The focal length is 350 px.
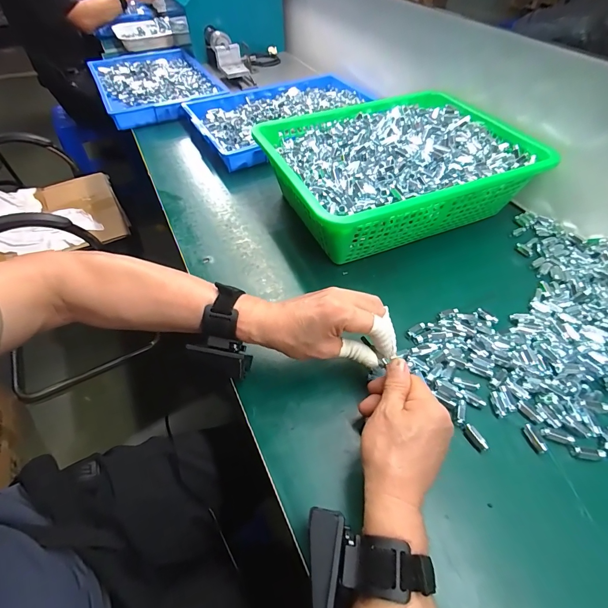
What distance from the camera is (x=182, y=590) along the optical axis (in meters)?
0.434

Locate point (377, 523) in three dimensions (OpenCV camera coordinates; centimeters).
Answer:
(5.5, 16.5, 26.1)

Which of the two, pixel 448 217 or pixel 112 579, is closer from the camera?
pixel 112 579

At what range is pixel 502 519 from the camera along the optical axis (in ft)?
1.037

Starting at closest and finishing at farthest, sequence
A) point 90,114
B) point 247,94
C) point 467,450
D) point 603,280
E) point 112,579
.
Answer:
point 467,450 < point 112,579 < point 603,280 < point 247,94 < point 90,114

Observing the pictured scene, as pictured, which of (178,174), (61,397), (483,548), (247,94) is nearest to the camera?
(483,548)

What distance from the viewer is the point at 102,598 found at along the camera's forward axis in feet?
1.261

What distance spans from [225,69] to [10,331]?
0.901 meters

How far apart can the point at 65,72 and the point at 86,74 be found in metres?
0.104

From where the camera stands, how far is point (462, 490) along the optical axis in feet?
1.103

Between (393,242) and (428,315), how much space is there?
12.6 centimetres

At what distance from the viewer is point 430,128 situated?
1.899 ft

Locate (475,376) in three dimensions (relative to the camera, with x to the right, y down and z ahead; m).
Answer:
(0.200, 0.084, 0.405)

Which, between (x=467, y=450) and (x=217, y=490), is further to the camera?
(x=217, y=490)

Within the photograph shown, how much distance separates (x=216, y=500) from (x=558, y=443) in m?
0.414

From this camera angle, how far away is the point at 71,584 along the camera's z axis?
35.1cm

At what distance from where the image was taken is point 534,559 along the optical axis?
294 mm

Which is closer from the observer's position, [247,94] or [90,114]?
[247,94]

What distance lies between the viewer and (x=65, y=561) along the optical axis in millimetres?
367

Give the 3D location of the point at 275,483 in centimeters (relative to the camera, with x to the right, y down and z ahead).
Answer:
(-2.8, 17.5, 34.1)

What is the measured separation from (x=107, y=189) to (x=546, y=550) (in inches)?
52.80

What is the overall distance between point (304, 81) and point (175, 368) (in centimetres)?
100.4

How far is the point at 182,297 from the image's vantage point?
1.164 ft
